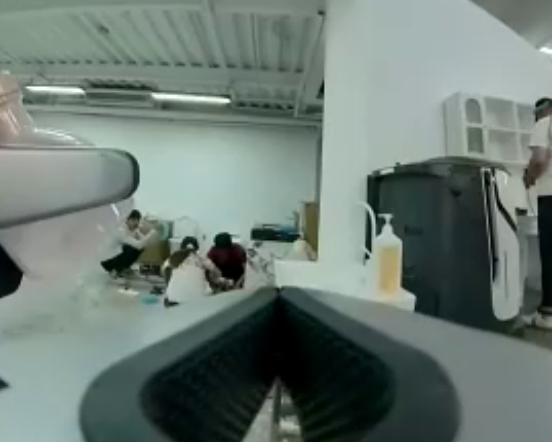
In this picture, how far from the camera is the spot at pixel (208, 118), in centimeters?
475.5 centimeters

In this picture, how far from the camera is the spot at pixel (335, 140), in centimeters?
186.5 centimeters

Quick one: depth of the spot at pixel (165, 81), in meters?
3.862 meters

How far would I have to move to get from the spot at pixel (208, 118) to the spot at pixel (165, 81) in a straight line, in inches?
40.8 inches

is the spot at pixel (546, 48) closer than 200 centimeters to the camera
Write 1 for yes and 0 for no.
0

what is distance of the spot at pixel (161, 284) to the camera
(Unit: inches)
148.7 inches

